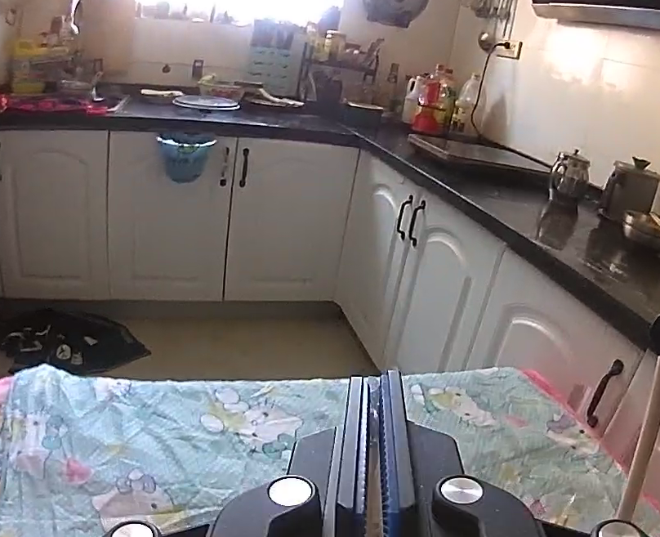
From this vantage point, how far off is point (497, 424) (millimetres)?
Depth: 617 millimetres.
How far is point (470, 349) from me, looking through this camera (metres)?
Around 1.068 metres.
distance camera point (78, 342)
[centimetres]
Around 146.9 centimetres.
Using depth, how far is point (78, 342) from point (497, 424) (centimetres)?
The distance is about 133.8 centimetres.
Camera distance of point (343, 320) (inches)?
Around 74.3 inches.
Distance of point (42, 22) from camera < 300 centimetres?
Yes
